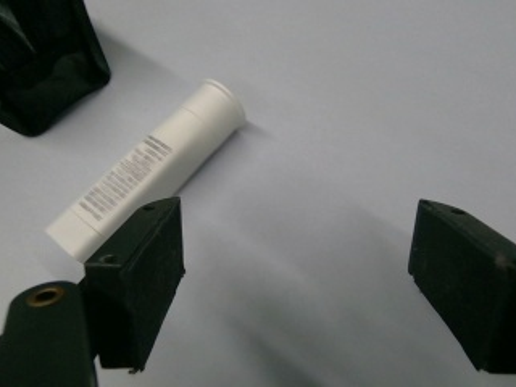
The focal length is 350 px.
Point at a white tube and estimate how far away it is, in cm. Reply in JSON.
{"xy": [147, 176], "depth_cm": 13.2}
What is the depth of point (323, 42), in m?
0.198
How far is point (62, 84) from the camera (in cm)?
16.8
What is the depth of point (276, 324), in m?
0.123
